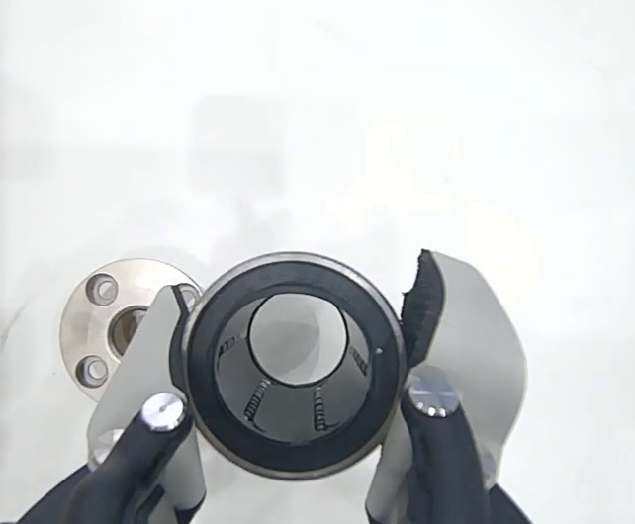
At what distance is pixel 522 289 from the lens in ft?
0.688

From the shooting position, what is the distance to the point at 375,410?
3.83 inches

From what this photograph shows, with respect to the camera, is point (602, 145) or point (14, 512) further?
point (602, 145)

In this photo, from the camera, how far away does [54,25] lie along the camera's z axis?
195 millimetres

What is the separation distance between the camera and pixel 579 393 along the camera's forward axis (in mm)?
209

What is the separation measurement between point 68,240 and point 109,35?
0.090 m

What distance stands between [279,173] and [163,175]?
48mm

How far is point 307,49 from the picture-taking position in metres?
0.208

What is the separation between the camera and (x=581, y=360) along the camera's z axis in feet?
0.690

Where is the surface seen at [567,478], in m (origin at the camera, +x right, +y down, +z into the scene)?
(0.108, 0.094, 0.205)

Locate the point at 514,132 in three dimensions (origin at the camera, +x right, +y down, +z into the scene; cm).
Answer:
(8.5, -5.7, 21.6)

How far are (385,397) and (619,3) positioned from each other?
237 mm

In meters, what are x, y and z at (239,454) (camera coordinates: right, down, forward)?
(-0.017, 0.040, 0.094)

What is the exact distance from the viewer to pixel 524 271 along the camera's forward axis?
0.691 ft

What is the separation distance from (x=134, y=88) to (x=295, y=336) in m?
0.125

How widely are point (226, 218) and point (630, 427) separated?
0.200m

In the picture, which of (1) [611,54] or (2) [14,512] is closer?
(2) [14,512]

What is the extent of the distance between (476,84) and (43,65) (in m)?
0.187

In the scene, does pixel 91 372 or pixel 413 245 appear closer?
pixel 91 372

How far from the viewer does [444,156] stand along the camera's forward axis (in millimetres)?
211

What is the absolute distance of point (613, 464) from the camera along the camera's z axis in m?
0.208
